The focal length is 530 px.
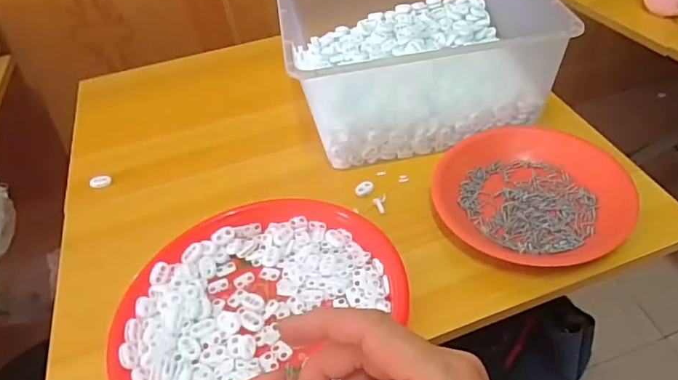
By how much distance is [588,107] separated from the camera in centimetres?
147.2

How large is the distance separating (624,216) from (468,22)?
338 mm

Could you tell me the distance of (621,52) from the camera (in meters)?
1.348

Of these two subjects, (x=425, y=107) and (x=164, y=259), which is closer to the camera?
(x=164, y=259)

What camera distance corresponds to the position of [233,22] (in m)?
0.989

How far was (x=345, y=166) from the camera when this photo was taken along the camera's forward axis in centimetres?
59.5

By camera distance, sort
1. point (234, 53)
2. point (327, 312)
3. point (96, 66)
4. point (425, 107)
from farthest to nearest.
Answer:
point (96, 66), point (234, 53), point (425, 107), point (327, 312)

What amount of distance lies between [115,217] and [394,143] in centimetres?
31.3

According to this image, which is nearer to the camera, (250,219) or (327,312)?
(327,312)

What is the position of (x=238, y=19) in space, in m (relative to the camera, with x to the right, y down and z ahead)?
(-0.181, -0.312, 0.986)

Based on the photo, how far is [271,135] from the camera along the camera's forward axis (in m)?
0.691

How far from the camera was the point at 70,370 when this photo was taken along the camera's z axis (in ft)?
1.564

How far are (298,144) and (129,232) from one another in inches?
8.43

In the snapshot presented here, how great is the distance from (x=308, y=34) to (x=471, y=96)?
0.834 ft

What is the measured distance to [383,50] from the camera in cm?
66.9

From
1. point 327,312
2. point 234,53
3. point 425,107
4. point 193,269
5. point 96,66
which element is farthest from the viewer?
point 96,66

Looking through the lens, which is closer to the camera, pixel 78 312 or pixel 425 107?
pixel 78 312

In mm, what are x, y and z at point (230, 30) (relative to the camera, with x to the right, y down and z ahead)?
(-196, -294, 995)

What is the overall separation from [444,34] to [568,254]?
0.340 meters

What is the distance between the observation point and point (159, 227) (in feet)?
1.989

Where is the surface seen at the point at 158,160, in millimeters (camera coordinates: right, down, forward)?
(-218, -37, 674)

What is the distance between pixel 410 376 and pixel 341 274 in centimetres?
26.7

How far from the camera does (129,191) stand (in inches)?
24.86
